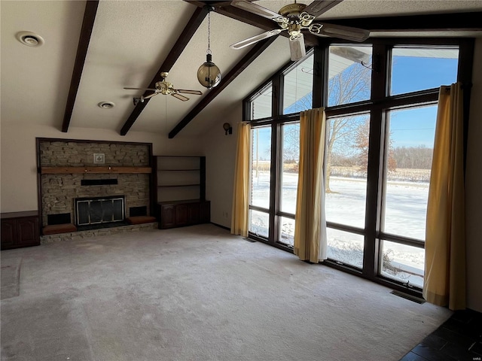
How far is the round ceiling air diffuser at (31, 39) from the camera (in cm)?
339.6
